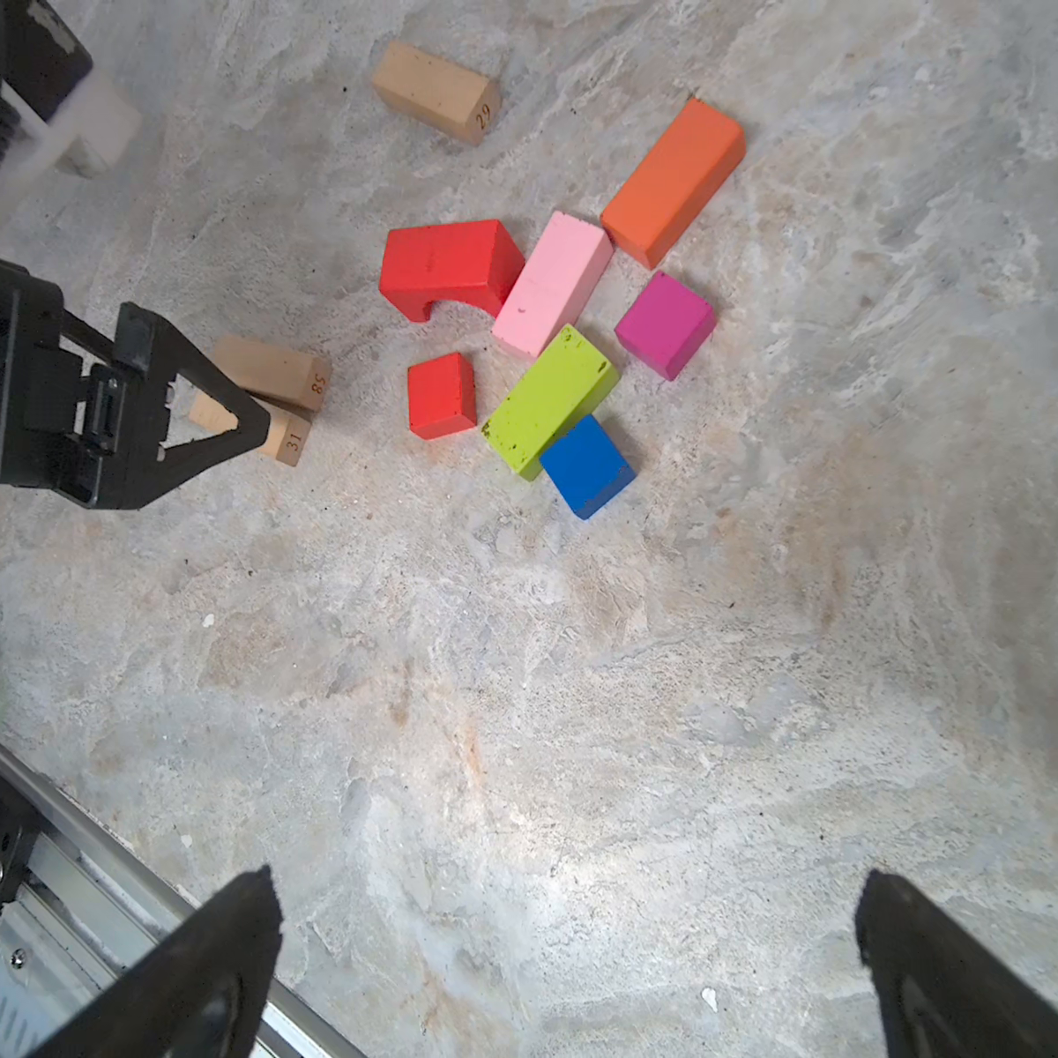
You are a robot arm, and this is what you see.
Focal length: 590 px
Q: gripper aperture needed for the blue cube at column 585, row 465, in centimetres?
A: Close to 2.9 cm.
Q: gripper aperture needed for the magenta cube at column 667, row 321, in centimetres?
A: Close to 3.3 cm.
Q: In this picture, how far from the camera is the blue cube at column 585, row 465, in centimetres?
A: Close to 25.3 cm.
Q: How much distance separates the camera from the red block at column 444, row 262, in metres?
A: Approximately 0.278 m.
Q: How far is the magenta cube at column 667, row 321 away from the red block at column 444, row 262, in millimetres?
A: Straight line: 110 mm.
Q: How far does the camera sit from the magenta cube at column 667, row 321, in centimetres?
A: Roughly 24.8 cm.
